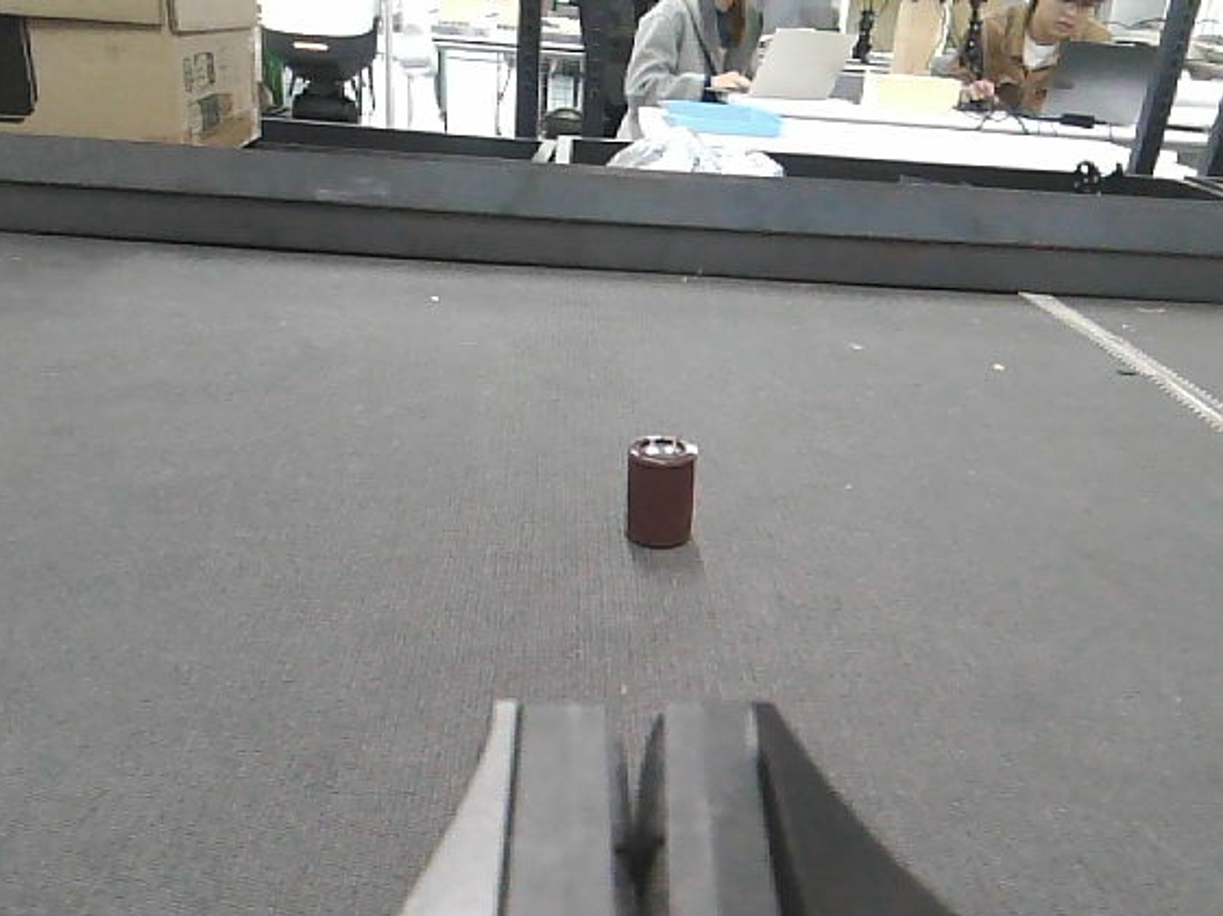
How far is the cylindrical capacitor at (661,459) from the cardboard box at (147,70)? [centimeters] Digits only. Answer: 66.1
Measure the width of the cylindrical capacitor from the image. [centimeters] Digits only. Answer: 2.8
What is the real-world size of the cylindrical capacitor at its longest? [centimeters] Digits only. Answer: 4.8
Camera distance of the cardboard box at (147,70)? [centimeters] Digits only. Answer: 86.9
